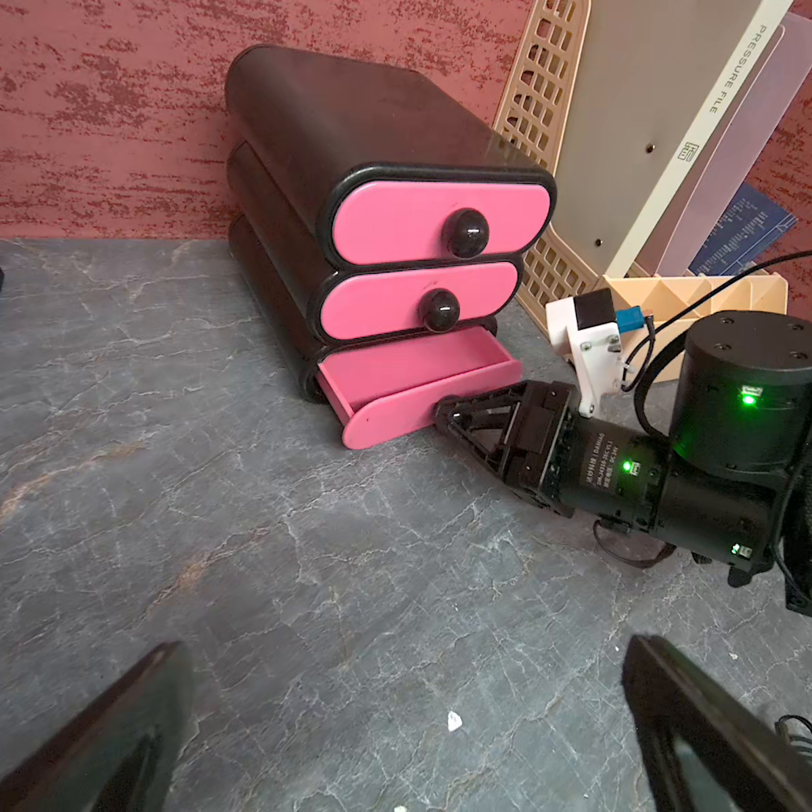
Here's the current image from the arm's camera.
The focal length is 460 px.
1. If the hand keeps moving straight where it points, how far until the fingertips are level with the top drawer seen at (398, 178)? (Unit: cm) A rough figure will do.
23
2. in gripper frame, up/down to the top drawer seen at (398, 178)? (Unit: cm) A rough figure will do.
up by 8
